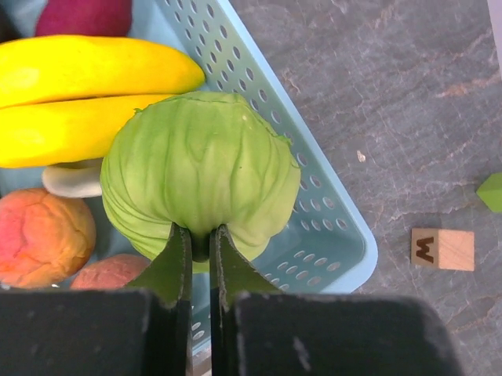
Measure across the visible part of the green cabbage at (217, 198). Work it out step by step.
Real size: about 7.9 cm
Endpoints: (131, 118), (266, 245)
Apparent size = sqrt((266 - 131)^2 + (245 - 118)^2) = 185 px
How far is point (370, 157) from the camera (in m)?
0.28
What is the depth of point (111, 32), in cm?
22.0
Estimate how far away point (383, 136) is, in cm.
28.6
